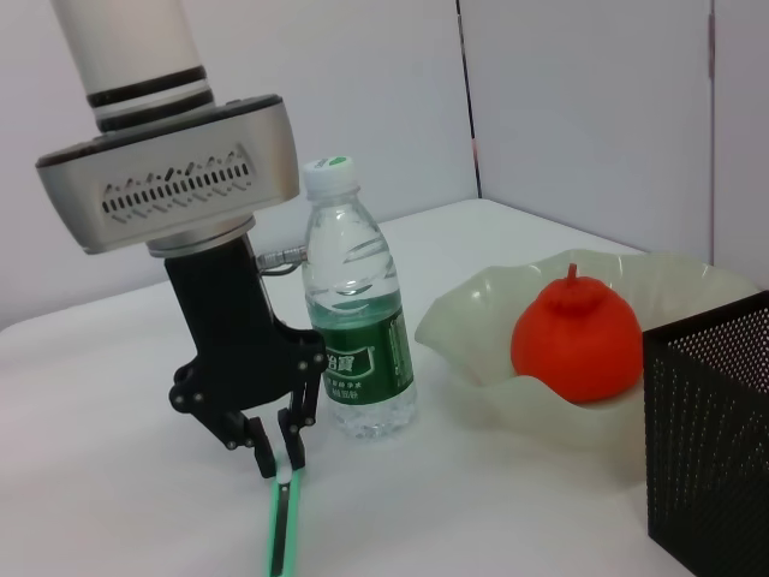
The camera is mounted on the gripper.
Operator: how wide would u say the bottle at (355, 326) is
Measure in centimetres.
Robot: ~5.9 centimetres
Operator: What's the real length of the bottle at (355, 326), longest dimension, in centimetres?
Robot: ~17.9 centimetres
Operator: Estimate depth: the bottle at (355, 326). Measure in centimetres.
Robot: ~44.1 centimetres
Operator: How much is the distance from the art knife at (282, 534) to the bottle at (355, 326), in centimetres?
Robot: ~12.4 centimetres
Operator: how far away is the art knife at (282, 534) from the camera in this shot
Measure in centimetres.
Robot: ~39.9 centimetres
